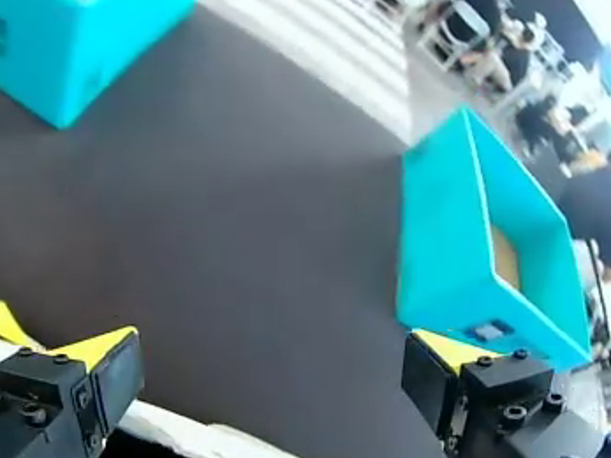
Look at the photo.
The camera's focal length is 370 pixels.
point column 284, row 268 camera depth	0.37 m
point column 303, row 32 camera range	2.28 m
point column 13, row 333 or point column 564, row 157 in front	point column 13, row 333
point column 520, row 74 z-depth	3.82 m
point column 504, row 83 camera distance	3.90 m
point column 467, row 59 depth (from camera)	3.84 m
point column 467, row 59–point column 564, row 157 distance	1.86 m
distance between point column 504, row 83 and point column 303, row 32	3.03 m
